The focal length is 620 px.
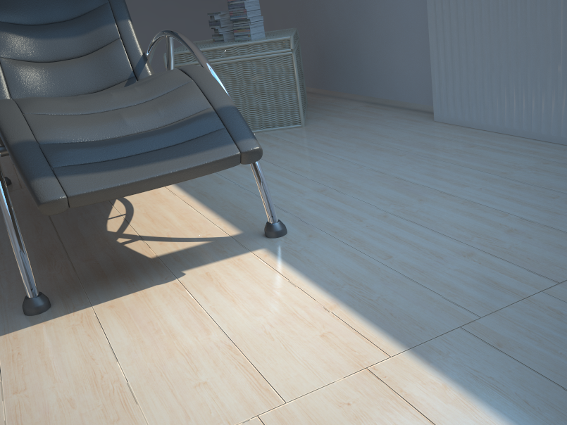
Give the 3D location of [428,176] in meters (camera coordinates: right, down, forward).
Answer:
(0.57, -0.14, 2.42)

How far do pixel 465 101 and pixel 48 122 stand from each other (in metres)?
1.98

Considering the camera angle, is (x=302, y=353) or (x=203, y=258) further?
(x=203, y=258)

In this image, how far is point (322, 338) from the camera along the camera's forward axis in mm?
1428

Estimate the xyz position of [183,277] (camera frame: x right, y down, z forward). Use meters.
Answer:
(-0.30, 0.19, 1.86)

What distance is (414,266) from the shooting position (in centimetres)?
170

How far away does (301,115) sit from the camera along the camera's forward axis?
11.7ft

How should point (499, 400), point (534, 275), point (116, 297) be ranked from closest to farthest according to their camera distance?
point (499, 400) → point (534, 275) → point (116, 297)

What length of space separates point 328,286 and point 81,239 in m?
1.08

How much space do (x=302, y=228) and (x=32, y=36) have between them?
156cm

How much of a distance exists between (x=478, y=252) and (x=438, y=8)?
170 cm

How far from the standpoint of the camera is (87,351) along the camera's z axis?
1.53 meters

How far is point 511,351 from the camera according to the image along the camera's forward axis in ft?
4.18

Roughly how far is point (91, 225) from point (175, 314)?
3.11 feet

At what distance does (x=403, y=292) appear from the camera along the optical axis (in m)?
1.57

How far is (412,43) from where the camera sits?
3460 mm

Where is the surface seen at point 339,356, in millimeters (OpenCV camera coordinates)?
(122, 311, 1348)

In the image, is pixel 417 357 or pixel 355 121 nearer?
pixel 417 357

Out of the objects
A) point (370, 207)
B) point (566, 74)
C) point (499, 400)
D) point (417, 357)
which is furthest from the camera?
point (566, 74)

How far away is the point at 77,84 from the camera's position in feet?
8.93

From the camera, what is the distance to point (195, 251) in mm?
2037

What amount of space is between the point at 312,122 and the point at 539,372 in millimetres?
2657

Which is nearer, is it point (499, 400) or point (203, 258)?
point (499, 400)
